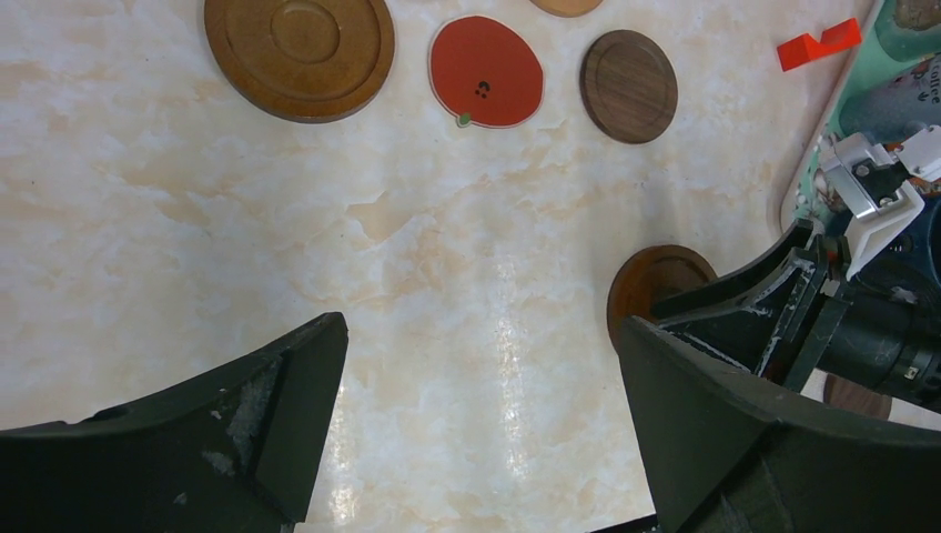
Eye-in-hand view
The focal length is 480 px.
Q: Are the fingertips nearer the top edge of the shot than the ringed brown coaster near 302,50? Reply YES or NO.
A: NO
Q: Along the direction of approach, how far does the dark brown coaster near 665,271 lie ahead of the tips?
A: about 16.4 cm
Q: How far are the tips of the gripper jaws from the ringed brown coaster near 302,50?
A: about 23.6 cm
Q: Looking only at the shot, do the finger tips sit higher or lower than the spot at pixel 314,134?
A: lower
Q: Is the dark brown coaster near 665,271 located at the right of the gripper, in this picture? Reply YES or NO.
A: YES
